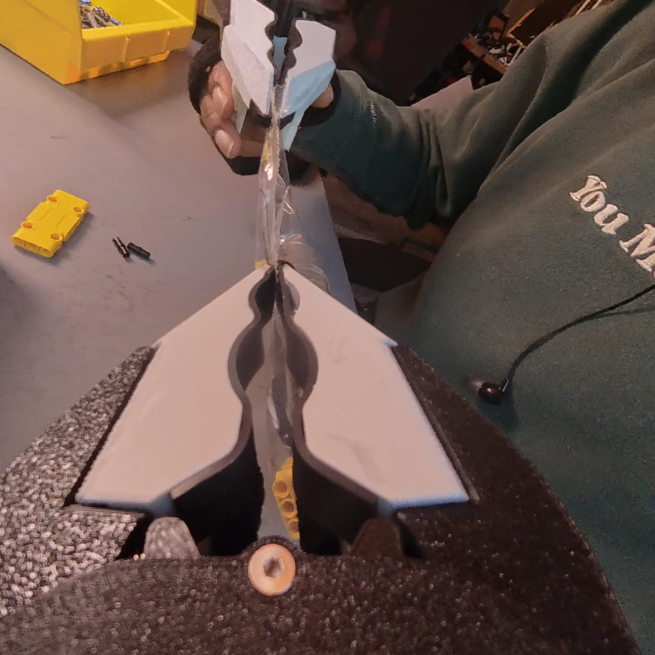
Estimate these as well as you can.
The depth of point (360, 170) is 43.0cm.
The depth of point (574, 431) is 21.7cm.
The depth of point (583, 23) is 32.8cm.
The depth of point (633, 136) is 25.4cm.
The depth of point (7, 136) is 26.8cm.
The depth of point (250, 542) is 19.9cm.
